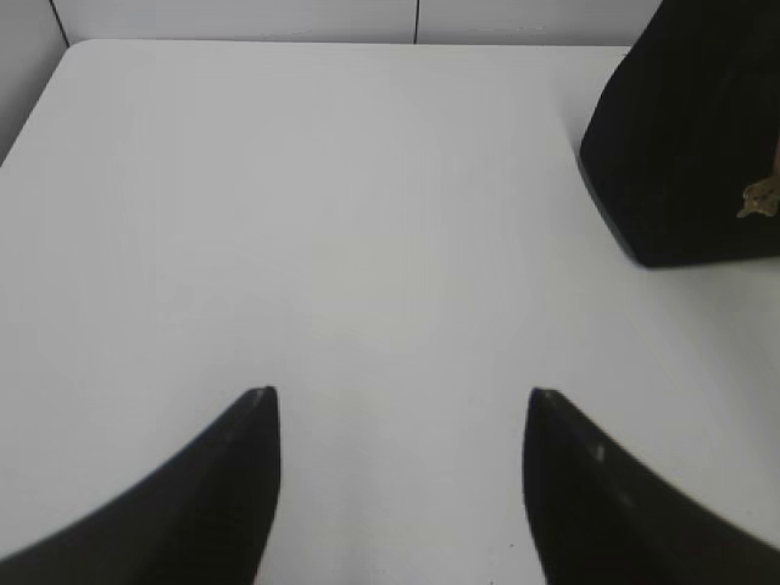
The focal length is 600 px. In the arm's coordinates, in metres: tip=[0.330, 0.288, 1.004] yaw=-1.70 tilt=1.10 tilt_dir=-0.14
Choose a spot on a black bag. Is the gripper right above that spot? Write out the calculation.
Black bag: pixel (689, 146)
Spot straight below the gripper: below the picture
Gap right in the picture ≈ 0.175 m
Gap up in the picture ≈ 0.242 m
Picture right, in the arm's axes = (cos(yaw), sin(yaw)) = (cos(-1.70), sin(-1.70)) = (-0.129, -0.992)
Picture up, in the arm's axes = (-sin(yaw), cos(yaw)) = (0.992, -0.129)
Move = gap right × picture right + gap up × picture up = 0.175 × (-0.129, -0.992) + 0.242 × (0.992, -0.129) = (0.217, -0.205) m
New position = tip + move = (0.330, 0.288) + (0.217, -0.205) = (0.547, 0.083) m
Distance to move = √(0.217² + (-0.205)²) = 0.299 m
Lined up (within 0.02 m)? 0.299 ≥ 0.02, so no
